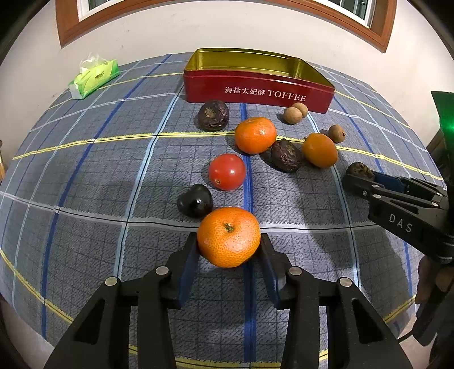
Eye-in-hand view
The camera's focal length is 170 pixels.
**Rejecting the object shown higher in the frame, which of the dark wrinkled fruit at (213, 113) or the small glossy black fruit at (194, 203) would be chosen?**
the small glossy black fruit

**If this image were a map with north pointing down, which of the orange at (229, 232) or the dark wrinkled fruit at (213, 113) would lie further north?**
the orange

